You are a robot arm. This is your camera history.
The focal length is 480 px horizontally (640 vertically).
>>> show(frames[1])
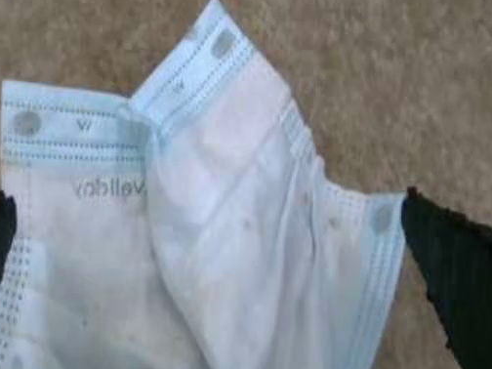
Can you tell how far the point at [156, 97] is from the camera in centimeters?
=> 14.3 centimetres
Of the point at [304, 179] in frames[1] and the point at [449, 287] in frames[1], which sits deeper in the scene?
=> the point at [304, 179] in frames[1]
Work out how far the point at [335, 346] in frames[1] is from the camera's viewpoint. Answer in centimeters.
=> 13.3 centimetres
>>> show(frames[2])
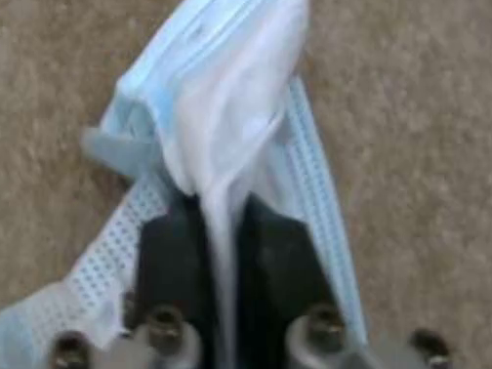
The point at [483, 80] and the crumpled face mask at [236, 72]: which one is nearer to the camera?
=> the crumpled face mask at [236, 72]
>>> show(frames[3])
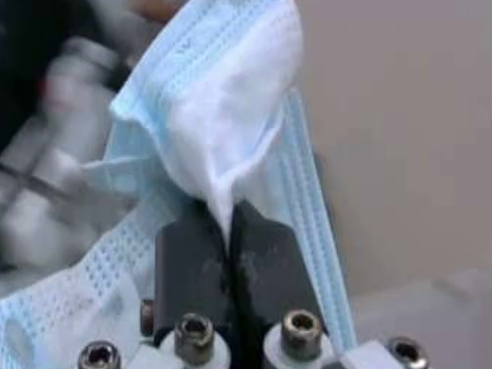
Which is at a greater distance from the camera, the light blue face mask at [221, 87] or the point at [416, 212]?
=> the point at [416, 212]
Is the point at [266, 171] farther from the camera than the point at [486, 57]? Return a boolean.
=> false
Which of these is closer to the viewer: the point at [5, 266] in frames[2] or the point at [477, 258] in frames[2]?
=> the point at [5, 266] in frames[2]
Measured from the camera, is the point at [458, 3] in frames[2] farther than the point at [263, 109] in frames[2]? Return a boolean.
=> true
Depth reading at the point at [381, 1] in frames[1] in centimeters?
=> 20.0 centimetres
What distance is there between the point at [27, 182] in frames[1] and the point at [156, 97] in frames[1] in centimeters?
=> 4.3 centimetres
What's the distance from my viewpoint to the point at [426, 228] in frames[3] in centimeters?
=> 134.9 centimetres
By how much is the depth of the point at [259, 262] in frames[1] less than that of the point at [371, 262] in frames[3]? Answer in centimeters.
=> 136.2 centimetres
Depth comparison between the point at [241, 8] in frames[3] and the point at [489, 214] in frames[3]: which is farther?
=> the point at [489, 214] in frames[3]
